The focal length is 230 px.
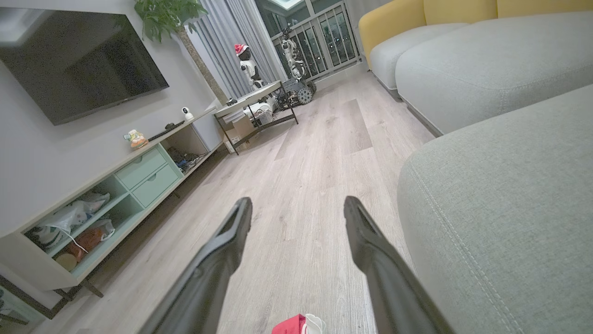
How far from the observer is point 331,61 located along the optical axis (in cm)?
354.8

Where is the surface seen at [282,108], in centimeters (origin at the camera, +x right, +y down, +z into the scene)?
(-19.2, -83.0, 336.3)

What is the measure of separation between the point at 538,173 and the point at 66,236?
1804mm

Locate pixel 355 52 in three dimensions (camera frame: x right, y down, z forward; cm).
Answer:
(88.0, -168.3, 340.9)

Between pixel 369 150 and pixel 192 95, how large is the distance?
2295mm

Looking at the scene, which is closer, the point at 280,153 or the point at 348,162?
the point at 348,162

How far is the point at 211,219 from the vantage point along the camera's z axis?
4.507ft

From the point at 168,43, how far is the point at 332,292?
306.4cm

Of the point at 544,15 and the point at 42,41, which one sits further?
the point at 42,41

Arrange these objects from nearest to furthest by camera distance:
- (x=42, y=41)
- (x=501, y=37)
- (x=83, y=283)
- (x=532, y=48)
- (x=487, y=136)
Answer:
(x=487, y=136)
(x=532, y=48)
(x=501, y=37)
(x=83, y=283)
(x=42, y=41)

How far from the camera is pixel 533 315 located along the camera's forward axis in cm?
18.6

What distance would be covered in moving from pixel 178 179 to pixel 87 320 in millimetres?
983

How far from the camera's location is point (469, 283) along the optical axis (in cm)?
24.3

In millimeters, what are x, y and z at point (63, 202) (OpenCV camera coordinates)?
(-1265, 196, 1213)

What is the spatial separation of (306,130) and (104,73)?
165.9 cm

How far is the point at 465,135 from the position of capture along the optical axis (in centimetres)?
42.0

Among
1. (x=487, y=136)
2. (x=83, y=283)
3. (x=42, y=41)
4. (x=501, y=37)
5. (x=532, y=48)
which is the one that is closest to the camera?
(x=487, y=136)

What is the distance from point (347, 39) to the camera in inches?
132.45

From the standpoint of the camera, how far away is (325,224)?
0.911 meters

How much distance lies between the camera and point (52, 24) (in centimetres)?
149.1

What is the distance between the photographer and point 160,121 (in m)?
2.191

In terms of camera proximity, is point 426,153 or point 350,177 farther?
point 350,177

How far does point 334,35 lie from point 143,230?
338.4 cm
